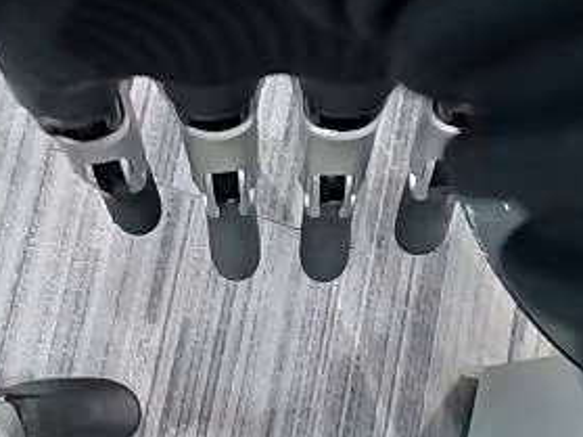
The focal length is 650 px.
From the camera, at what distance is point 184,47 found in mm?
84

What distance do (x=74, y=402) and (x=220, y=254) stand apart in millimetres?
333

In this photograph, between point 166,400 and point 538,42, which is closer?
point 538,42

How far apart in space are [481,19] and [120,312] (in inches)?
19.18

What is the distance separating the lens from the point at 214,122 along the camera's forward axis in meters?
0.131

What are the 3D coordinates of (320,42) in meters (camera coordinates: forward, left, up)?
(0.079, -0.003, 0.019)

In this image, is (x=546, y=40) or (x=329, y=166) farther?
(x=329, y=166)

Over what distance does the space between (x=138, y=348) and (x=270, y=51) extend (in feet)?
1.508

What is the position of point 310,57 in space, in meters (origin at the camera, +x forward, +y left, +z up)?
(0.083, -0.002, 0.018)

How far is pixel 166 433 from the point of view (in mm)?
499

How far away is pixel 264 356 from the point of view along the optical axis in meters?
0.547

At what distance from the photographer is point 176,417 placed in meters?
0.506

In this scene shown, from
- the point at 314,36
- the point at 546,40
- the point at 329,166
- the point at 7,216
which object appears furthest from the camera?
the point at 7,216

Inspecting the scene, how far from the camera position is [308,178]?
0.157 m

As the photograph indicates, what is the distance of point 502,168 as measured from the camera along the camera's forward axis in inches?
2.61

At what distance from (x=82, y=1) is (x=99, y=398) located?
44.2cm

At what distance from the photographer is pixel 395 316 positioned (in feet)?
1.978

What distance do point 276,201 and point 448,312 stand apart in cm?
19.8

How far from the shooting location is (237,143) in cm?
14.2

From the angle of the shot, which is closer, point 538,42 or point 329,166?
point 538,42

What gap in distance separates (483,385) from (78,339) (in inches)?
13.88

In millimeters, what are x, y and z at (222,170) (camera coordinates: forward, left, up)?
(151, 16, 10)

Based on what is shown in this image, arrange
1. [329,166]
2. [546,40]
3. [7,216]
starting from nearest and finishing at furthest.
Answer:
[546,40], [329,166], [7,216]
